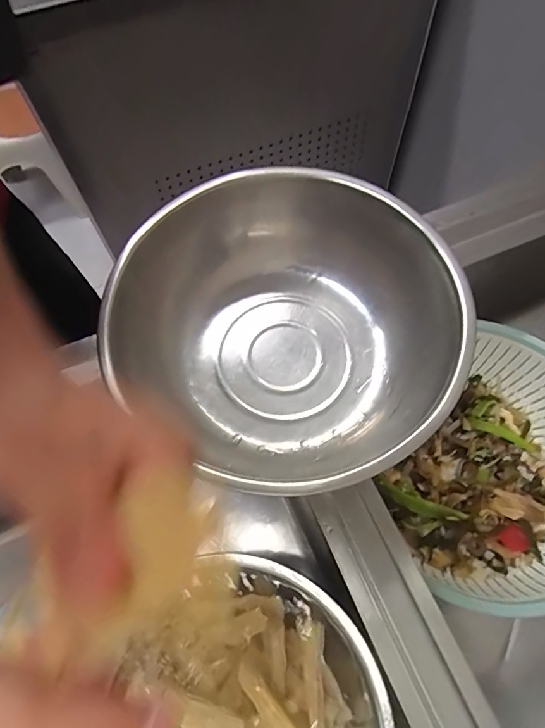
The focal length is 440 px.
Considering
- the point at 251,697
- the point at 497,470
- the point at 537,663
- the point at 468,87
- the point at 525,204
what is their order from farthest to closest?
the point at 468,87 → the point at 537,663 → the point at 497,470 → the point at 525,204 → the point at 251,697

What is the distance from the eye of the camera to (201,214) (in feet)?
1.144

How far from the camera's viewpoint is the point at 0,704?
0.165 meters

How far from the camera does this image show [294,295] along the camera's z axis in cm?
39.4

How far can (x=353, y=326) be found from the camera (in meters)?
0.382

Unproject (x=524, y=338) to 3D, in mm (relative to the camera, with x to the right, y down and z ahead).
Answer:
(281, -28, 493)

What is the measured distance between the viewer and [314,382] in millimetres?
363

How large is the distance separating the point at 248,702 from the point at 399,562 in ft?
0.627

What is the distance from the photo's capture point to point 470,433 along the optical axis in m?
0.529

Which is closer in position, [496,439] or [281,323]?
[281,323]

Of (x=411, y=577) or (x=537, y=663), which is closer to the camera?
(x=411, y=577)

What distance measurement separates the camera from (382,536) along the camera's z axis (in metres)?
0.321

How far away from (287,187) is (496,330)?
301mm

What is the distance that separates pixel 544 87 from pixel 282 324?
84.5cm

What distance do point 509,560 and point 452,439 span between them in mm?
136

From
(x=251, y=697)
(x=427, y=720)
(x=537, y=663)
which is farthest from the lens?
(x=537, y=663)

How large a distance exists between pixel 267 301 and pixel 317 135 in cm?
75.7

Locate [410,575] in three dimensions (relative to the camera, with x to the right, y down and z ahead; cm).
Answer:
(9.6, 14.8, 30.9)

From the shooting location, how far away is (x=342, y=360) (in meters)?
0.369

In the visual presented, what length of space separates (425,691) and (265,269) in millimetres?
325

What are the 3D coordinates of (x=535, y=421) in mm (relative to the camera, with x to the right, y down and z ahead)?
(314, 68, 530)

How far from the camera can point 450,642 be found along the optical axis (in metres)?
0.292

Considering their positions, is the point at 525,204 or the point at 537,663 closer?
the point at 525,204
